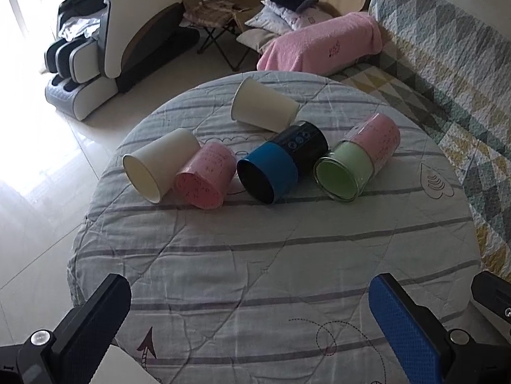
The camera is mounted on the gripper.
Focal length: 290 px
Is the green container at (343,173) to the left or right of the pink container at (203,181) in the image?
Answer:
right
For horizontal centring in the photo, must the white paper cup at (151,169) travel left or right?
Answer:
right
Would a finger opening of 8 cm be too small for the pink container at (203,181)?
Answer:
no
